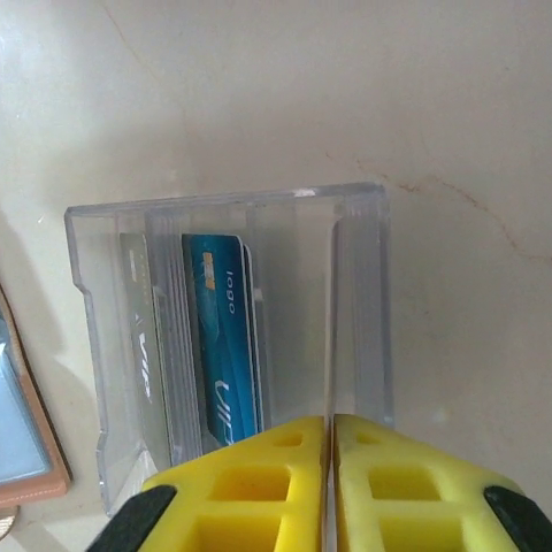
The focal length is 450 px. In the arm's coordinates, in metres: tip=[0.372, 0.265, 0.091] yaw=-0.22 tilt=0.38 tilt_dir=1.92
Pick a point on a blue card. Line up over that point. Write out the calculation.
Blue card: at (224, 334)
Spot straight below the gripper: (369, 341)
Offset right in the image ≈ -0.034 m
Offset up in the image ≈ 0.014 m
Image right, in the arm's axes = (cos(yaw), sin(yaw)) = (cos(-0.22), sin(-0.22)) = (0.976, -0.218)
Image up, in the arm's axes = (-sin(yaw), cos(yaw)) = (0.218, 0.976)
Move = offset right * image right + offset up * image up = -0.034 * (0.976, -0.218) + 0.014 * (0.218, 0.976) = (-0.030, 0.021) m
New position = tip + move = (0.372, 0.265) + (-0.030, 0.021) = (0.342, 0.286) m
Distance to move = sqrt((-0.030)^2 + 0.021^2) = 0.037 m
Lined up before moving (within 0.02 m)? 0.037 >= 0.02, so no
